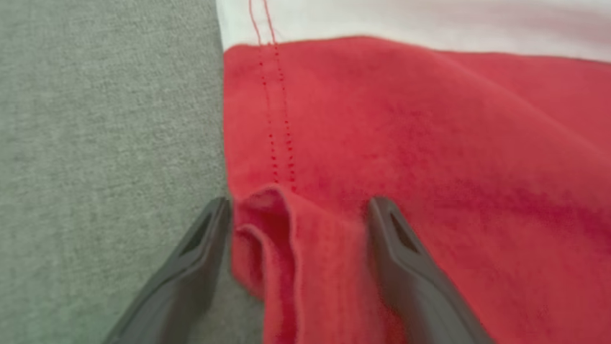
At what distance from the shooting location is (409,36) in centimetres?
14.3

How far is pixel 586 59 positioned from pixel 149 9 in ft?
0.60

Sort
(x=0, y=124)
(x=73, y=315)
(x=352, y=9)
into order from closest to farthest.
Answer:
(x=73, y=315), (x=0, y=124), (x=352, y=9)

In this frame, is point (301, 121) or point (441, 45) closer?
point (301, 121)

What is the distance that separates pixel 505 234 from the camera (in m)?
0.10

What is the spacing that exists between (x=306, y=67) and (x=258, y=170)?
1.75 inches

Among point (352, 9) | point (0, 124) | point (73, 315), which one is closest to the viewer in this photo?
point (73, 315)

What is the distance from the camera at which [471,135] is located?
0.11m

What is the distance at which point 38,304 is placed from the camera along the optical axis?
0.249ft

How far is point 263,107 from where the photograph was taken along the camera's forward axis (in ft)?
0.37

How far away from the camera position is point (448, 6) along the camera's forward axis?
152mm

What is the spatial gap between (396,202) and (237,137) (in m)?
0.05

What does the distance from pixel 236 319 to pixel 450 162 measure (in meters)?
0.08

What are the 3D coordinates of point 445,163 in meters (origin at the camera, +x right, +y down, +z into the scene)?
(0.043, -0.002, 0.111)

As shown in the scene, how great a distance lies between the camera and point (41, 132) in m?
0.10

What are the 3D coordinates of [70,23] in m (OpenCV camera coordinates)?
(-0.080, -0.051, 0.119)

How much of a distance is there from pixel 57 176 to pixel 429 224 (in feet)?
0.34

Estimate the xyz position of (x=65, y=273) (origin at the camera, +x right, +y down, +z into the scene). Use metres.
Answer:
(-0.057, 0.024, 0.080)

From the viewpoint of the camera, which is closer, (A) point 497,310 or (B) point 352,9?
(A) point 497,310

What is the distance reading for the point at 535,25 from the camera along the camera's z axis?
157mm

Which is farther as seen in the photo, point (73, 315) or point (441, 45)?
point (441, 45)

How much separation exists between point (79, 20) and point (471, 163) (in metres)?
0.14

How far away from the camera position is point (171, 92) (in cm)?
11.0
